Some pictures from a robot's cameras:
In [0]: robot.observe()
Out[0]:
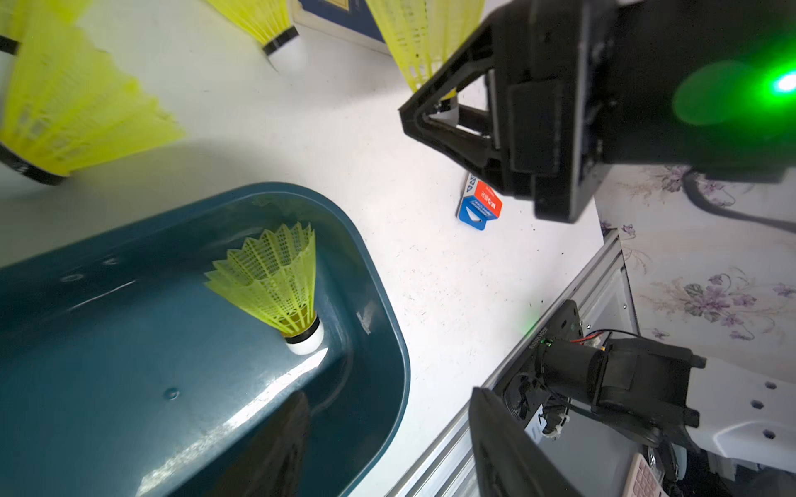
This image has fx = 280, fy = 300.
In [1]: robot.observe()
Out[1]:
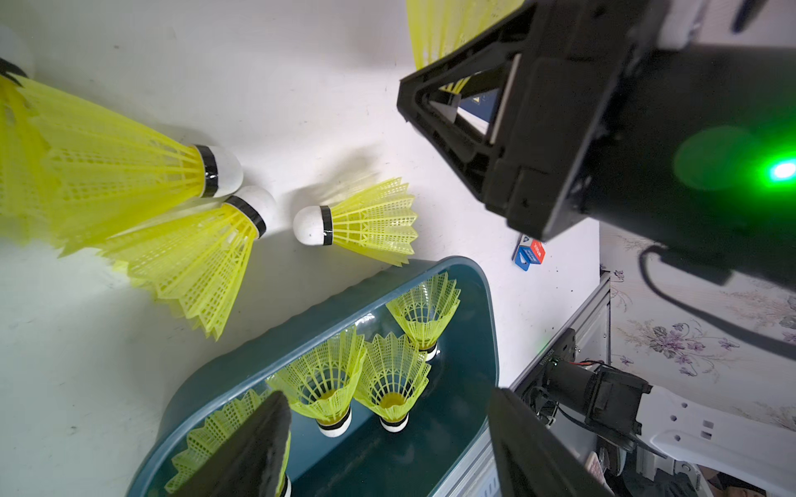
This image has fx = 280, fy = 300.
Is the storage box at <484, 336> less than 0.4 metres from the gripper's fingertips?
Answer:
yes
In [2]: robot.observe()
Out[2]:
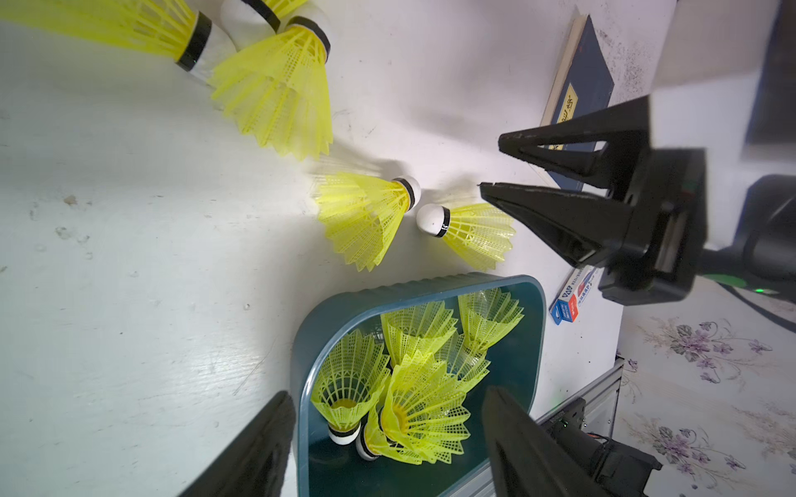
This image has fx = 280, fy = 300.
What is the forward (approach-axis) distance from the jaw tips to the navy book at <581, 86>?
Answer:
around 0.339 metres
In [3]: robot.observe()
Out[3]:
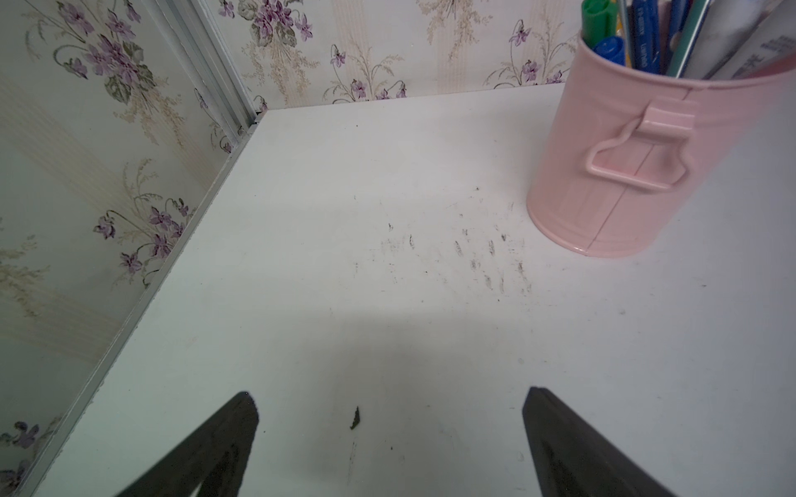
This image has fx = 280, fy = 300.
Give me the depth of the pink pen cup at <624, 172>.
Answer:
around 0.148 metres
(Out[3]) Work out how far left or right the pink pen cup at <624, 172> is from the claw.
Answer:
0.123 metres to the right
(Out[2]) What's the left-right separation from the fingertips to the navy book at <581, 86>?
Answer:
0.240 metres to the right
